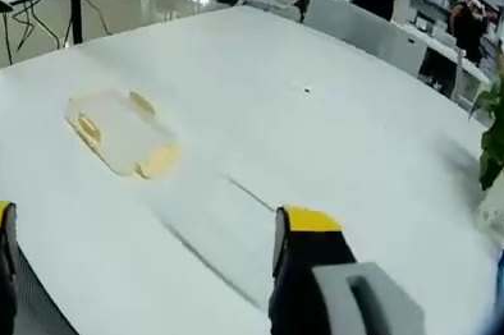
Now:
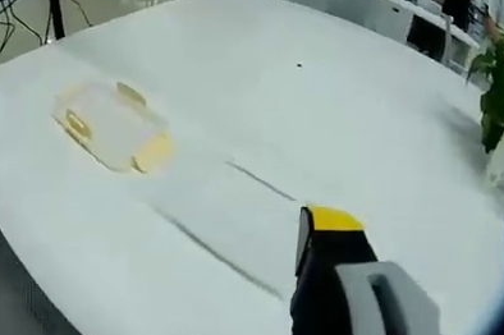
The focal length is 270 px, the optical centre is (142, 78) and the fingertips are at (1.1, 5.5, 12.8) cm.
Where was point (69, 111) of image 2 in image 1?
[81, 114]
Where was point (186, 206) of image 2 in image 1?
[184, 215]
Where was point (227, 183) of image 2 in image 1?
[224, 197]
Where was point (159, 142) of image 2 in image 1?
[165, 152]
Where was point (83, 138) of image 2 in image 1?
[93, 141]
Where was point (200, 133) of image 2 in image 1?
[204, 147]
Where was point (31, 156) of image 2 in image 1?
[41, 154]
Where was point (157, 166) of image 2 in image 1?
[161, 174]
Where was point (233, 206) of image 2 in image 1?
[228, 219]
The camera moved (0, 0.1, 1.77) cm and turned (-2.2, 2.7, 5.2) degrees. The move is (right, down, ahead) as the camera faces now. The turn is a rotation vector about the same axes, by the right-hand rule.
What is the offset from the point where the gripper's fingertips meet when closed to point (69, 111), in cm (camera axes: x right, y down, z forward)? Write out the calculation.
In image 1: (81, 114)
Lens distortion: small
With the camera's turn undone = (81, 114) rotated by (2.2, -2.7, -5.2) degrees = (71, 110)
Parallax in x = 71 - 69 = 2 px, too small to triangulate
Depth: about 36.1 cm
Right of the camera: about -10.0 cm
Down from the camera: about 4.6 cm
From the fingertips = (right, down, depth) - fingertips = (-10.0, 4.6, 36.1) - (1.1, 5.5, 12.8) = (-11.1, -0.9, 23.3) cm
Would closing now pinch that exact spot? no
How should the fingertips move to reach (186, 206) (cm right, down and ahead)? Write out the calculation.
In image 1: (184, 215)
Lens distortion: too large to triangulate
Depth: about 26.6 cm
Right of the camera: about 4.7 cm
Down from the camera: about 13.9 cm
From the fingertips = (right, down, depth) - fingertips = (4.7, 13.9, 26.6) - (1.1, 5.5, 12.8) = (3.6, 8.4, 13.8) cm
Would closing now pinch that exact spot? no
